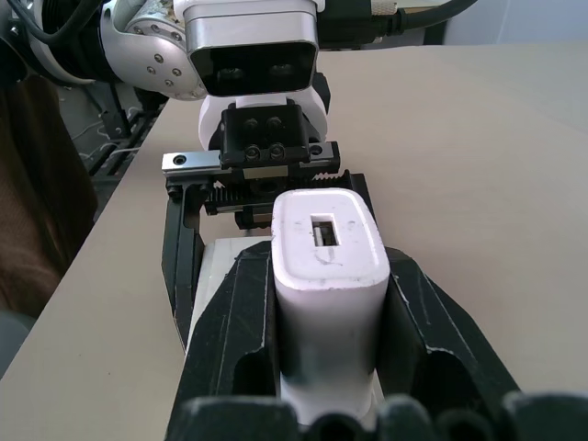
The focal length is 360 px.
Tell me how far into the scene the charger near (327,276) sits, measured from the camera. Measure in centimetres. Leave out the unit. 6.9
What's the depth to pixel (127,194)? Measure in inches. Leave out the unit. 11.3
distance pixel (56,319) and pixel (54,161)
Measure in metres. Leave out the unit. 0.729
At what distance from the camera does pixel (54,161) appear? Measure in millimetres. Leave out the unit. 782
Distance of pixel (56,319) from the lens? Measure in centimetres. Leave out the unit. 19.0
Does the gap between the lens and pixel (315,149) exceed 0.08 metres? Yes.
